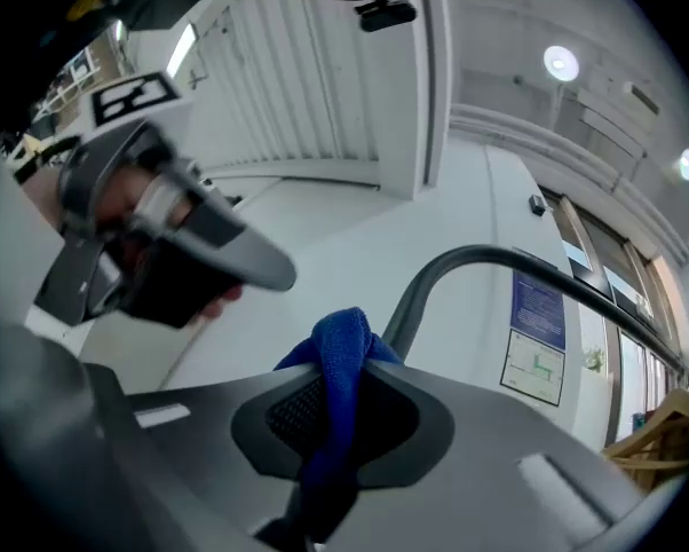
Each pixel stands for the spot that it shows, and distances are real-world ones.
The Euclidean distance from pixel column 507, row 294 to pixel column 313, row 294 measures 804 mm.
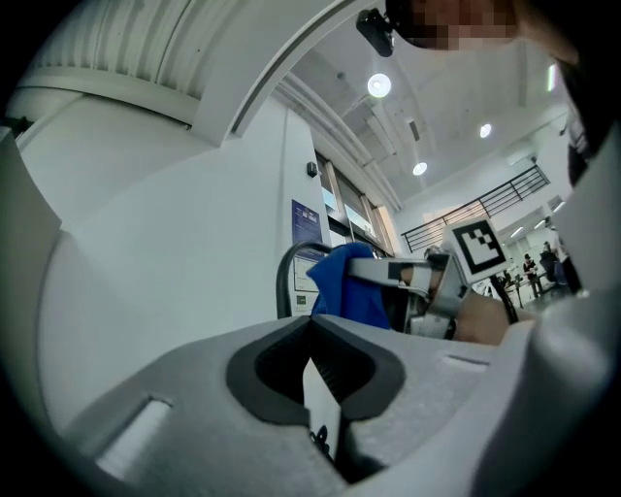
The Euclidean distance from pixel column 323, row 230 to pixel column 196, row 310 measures 1021 mm.
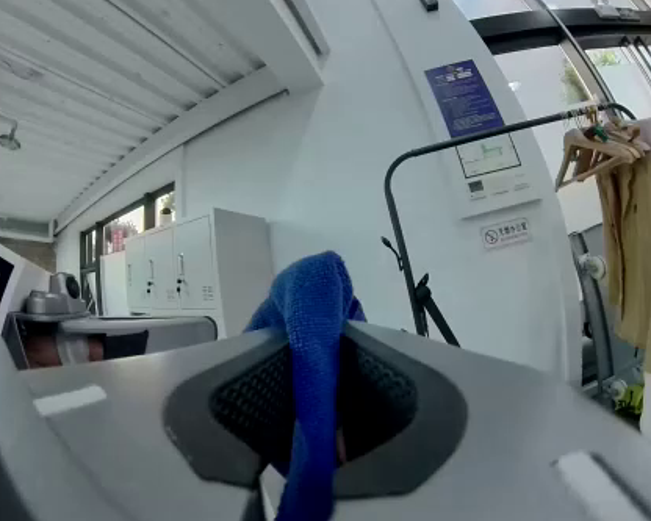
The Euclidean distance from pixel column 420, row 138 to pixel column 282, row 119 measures 879 mm.
